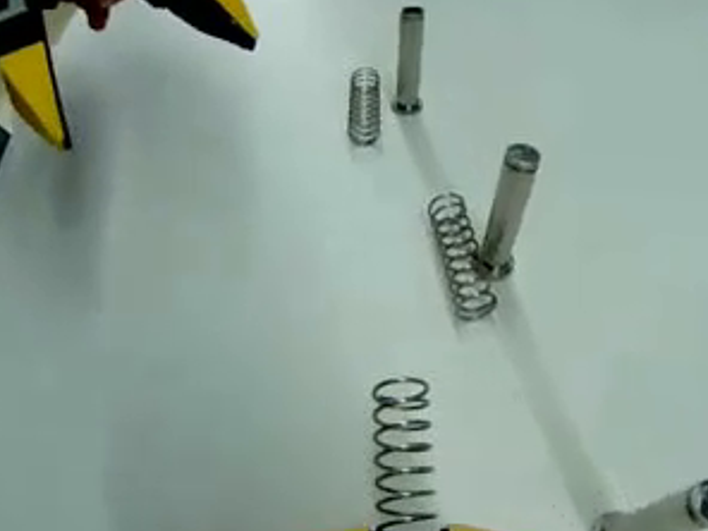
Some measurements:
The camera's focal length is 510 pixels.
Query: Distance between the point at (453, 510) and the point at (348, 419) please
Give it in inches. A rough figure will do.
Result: I get 2 inches.
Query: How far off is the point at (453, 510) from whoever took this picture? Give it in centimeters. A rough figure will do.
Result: Roughly 14 centimeters from the viewpoint.
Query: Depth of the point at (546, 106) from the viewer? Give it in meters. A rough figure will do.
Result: The camera is 0.26 meters from the point at (546, 106).
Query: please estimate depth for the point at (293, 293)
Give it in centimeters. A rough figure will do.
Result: It's about 19 centimeters away.
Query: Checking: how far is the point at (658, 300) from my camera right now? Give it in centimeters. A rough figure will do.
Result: About 18 centimeters from the camera.
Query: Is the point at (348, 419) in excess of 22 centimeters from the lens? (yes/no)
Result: no
